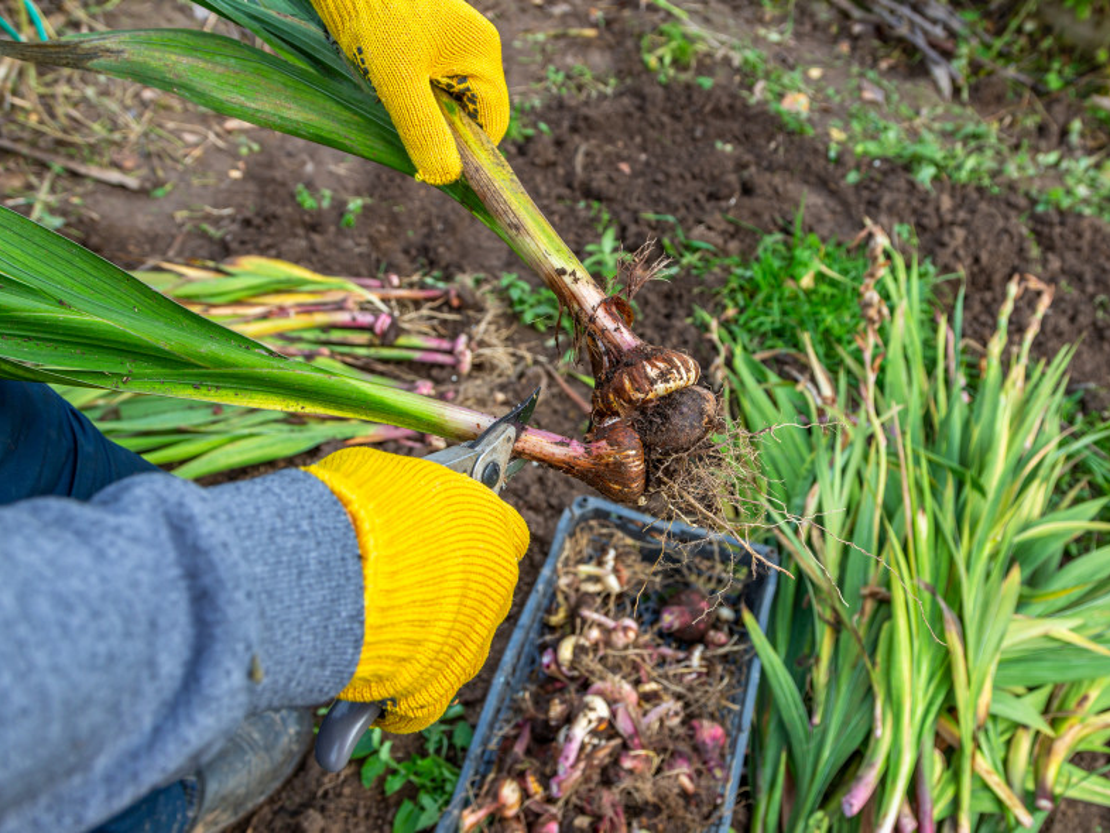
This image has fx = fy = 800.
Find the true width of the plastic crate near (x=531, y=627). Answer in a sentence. The span of the plastic crate near (x=531, y=627) from edge to edge is 27.3 cm.
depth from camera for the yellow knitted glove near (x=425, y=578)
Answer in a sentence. The estimated depth of the yellow knitted glove near (x=425, y=578) from the camera is 30.8 cm.
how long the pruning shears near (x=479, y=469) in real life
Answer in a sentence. End to end, the pruning shears near (x=479, y=469) spans about 20.6 cm.
